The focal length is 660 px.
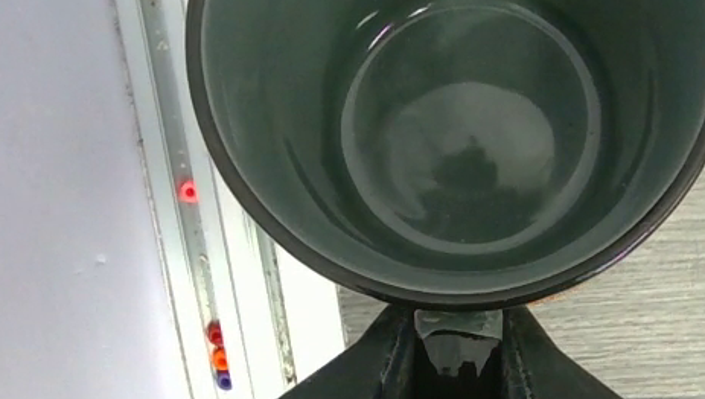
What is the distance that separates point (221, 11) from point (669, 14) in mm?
84

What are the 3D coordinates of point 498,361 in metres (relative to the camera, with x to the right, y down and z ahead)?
(0.026, 0.029, 0.114)

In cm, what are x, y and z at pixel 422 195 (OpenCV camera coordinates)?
(1.7, -0.1, 15.5)

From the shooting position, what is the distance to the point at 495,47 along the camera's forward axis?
6.03 inches

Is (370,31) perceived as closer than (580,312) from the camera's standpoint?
Yes

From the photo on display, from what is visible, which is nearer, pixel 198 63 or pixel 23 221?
pixel 198 63

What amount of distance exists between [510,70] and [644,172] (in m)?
0.044

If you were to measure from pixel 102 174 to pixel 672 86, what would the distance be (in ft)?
0.648

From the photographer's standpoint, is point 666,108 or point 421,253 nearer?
point 666,108

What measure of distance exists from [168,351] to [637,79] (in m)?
0.189

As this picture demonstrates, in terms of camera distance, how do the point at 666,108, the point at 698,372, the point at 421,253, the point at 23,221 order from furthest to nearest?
the point at 23,221 → the point at 698,372 → the point at 421,253 → the point at 666,108

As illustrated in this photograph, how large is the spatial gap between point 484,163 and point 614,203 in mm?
36

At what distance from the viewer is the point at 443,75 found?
15.6 cm

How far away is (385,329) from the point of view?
0.117m

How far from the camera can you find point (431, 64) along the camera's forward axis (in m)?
0.156

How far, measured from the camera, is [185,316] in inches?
9.68

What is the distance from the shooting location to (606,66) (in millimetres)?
142

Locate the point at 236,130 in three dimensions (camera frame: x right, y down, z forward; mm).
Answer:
(-20, -13, 127)

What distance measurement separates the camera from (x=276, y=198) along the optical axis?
0.411 ft

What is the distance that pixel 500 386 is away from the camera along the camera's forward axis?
11.2 cm

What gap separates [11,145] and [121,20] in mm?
55

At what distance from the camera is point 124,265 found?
25.4cm

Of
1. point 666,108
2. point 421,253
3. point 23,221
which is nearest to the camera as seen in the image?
point 666,108
